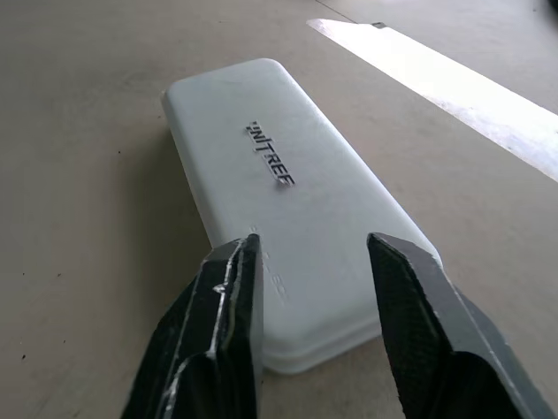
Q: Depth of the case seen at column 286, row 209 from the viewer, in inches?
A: 5.6
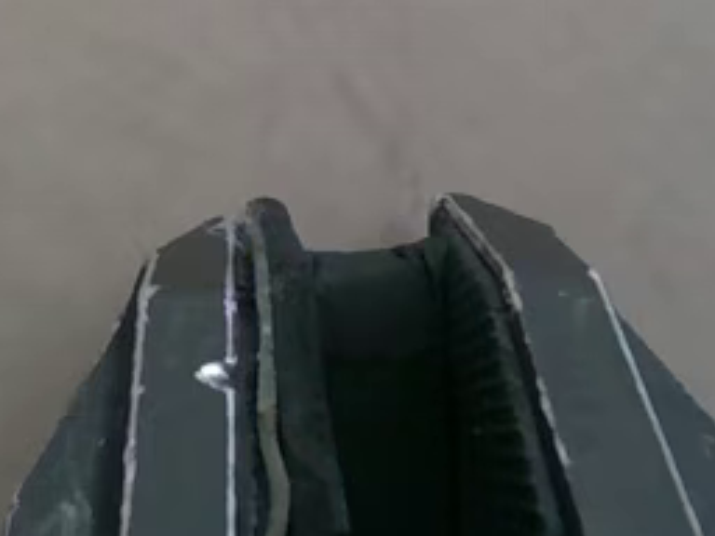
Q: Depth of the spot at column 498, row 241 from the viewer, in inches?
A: 3.4
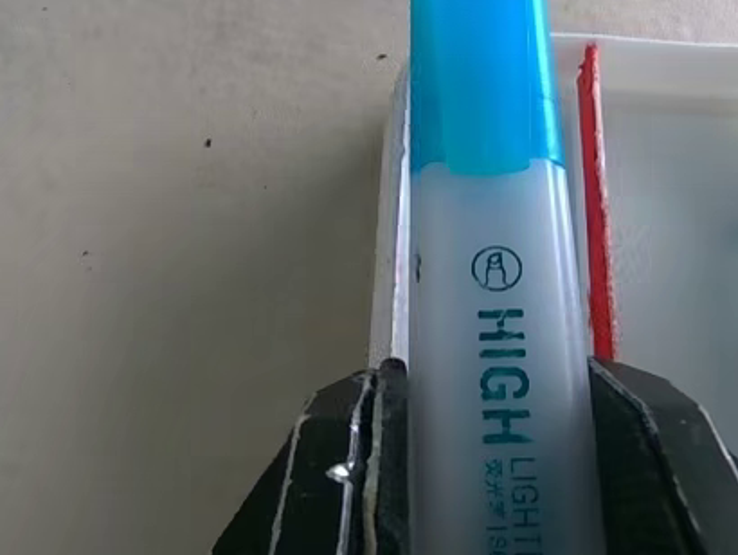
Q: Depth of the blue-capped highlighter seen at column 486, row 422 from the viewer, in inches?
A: 3.4
